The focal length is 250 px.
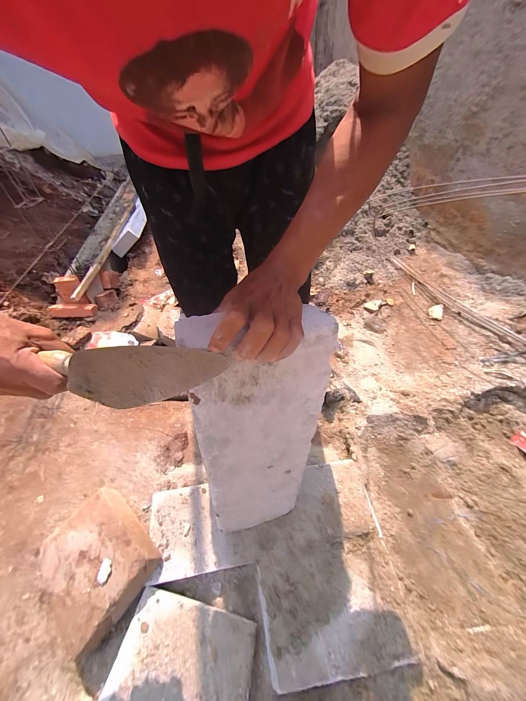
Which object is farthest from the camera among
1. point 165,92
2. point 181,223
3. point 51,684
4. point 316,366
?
point 51,684

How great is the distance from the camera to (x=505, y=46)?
942mm

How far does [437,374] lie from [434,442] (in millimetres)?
305

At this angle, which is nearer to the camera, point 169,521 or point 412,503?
point 169,521

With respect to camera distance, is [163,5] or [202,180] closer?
[163,5]

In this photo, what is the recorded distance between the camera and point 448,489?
74.9 centimetres

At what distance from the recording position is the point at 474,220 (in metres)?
1.18

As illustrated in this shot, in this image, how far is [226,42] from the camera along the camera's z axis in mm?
176

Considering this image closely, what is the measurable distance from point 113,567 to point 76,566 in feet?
0.35

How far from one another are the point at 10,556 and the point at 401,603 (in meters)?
0.97

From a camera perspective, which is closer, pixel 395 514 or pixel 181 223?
pixel 181 223

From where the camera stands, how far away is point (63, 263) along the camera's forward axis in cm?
138.2

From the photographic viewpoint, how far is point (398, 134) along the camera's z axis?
27.9cm

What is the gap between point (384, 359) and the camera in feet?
3.43

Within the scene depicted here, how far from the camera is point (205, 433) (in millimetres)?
341

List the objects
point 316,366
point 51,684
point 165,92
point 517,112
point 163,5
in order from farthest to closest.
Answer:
point 517,112 > point 51,684 > point 316,366 > point 165,92 > point 163,5

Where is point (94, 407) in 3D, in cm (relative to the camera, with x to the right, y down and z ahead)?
(-66.7, 22.4, 97.3)

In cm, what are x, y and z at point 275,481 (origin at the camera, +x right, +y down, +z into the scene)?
(2.6, 27.3, 51.0)

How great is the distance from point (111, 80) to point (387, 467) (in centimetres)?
98.4

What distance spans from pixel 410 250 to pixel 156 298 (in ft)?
4.93

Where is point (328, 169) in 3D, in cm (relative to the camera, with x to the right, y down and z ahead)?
(7.8, -21.6, 29.4)

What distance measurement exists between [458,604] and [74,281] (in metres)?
1.81

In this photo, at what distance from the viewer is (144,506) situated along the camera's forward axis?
742mm
